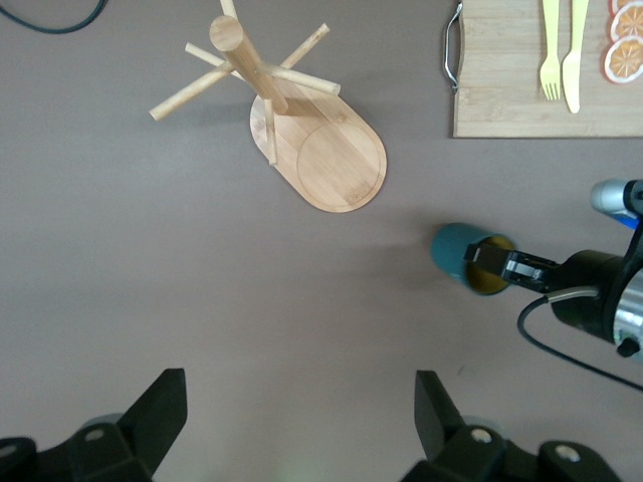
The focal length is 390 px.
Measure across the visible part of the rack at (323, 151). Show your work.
Actual size: about 28.4 cm
Edges: (189, 44), (385, 151)
Size in pixels = sqrt((385 - 189)^2 + (151 - 44)^2) = 223 px
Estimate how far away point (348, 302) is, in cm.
60.5
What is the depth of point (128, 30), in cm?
54.8
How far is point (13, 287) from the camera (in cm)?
61.2
